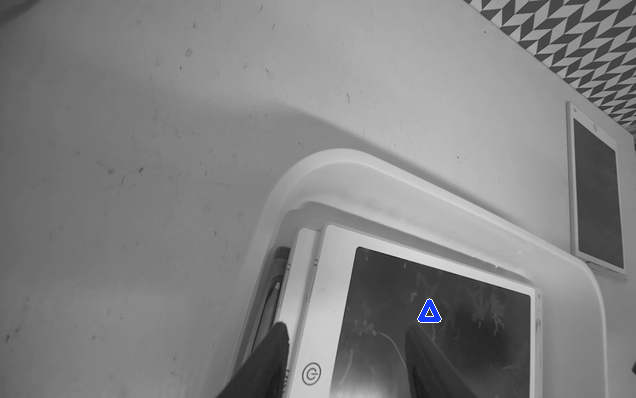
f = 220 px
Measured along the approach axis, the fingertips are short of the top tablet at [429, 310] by 0.066 m.
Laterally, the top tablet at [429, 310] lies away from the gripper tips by 0.086 m right.
